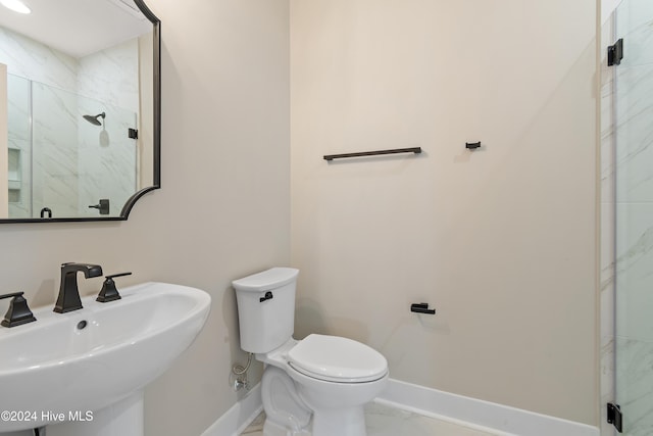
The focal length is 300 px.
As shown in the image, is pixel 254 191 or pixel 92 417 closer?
pixel 92 417

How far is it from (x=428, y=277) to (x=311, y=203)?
2.66ft

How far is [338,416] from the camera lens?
1.29 metres

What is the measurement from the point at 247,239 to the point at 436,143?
1.12 metres

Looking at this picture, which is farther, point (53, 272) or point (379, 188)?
point (379, 188)

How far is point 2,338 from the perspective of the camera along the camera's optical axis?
61 cm

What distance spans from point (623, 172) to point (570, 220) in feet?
0.88

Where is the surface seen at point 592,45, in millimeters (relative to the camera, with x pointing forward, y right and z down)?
(1314, 1180, -765)

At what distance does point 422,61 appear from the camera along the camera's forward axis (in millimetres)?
1592

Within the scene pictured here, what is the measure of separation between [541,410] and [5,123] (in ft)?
7.48

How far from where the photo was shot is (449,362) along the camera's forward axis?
5.20ft

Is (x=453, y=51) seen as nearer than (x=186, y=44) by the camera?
No

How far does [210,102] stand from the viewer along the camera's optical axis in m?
1.33

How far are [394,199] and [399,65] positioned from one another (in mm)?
740

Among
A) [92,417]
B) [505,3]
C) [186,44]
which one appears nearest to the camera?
[92,417]

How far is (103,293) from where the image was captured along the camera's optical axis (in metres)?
0.85

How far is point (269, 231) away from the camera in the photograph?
1730mm

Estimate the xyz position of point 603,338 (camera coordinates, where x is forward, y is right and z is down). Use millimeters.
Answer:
(1305, 1221, 530)

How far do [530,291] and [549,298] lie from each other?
0.27ft

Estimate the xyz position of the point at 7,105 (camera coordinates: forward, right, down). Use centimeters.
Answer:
(75, -80, -28)

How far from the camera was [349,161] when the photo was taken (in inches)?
69.9

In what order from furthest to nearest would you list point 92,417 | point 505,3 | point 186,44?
point 505,3 > point 186,44 > point 92,417

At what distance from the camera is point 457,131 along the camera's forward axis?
1534mm
